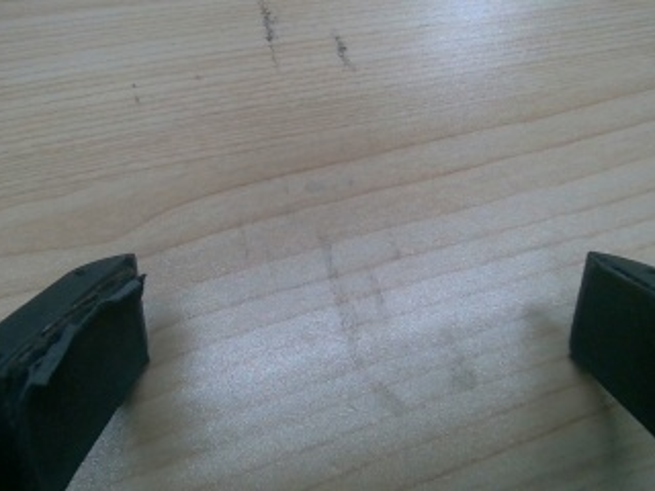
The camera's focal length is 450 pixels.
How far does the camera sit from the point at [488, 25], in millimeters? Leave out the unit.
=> 147
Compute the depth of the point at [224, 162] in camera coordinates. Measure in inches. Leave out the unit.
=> 4.7
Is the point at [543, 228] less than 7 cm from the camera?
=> no
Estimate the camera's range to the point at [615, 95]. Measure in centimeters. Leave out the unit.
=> 13.5
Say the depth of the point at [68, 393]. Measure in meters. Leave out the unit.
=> 0.062
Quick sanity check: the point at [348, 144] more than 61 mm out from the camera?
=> yes
